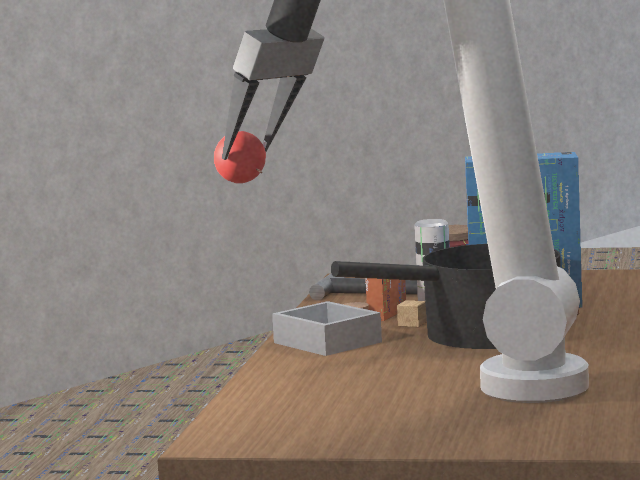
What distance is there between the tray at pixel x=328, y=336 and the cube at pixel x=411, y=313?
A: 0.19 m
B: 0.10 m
A
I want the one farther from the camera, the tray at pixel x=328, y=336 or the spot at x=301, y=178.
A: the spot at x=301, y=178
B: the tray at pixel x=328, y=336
A
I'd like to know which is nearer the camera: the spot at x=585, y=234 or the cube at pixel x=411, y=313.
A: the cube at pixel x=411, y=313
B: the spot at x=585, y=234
A
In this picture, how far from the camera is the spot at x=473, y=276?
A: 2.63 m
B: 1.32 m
A
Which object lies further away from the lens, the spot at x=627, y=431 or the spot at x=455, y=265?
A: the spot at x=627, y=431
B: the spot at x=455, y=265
B
